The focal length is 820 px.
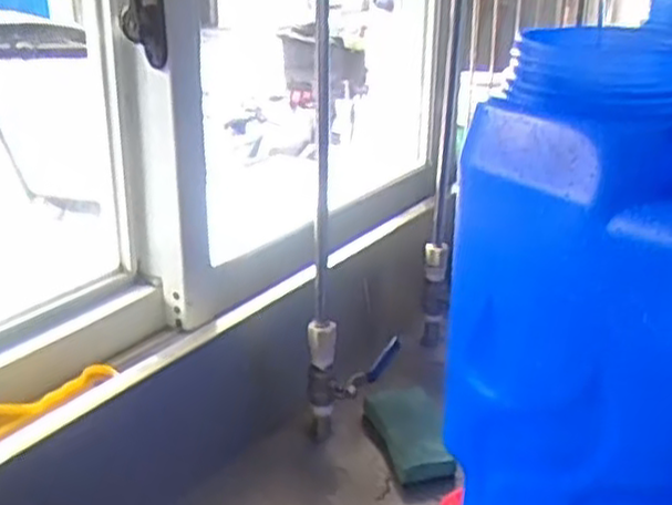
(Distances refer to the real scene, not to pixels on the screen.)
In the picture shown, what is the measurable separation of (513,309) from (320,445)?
395 millimetres

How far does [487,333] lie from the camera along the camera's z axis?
0.547 metres

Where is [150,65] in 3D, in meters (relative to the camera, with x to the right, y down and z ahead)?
(-0.162, -0.161, 0.722)

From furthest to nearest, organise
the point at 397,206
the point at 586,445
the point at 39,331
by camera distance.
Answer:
the point at 397,206 → the point at 39,331 → the point at 586,445

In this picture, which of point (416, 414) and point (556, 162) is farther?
point (416, 414)

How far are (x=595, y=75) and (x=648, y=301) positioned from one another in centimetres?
13.4

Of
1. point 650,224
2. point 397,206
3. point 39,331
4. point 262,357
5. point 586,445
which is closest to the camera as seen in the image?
point 650,224

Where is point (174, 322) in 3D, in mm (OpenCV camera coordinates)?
(-164, 72, 823)

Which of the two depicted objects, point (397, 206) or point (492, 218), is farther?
point (397, 206)

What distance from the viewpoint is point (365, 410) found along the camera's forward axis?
3.012ft

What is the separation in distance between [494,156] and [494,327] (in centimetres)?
11.0

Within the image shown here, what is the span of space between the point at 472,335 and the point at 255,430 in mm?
308

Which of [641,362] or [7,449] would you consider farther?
[7,449]

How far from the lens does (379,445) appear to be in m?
0.854

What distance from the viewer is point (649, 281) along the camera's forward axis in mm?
435

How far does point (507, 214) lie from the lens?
0.518 meters

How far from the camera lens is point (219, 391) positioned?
0.750 m

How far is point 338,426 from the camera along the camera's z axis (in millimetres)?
886

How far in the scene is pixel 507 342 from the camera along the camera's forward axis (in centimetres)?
53.0

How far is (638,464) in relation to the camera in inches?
17.97

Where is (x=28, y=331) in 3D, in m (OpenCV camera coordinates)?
(-0.269, 0.070, 0.703)

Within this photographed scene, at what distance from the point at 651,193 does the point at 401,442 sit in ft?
1.490

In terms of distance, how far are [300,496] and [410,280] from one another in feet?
1.198
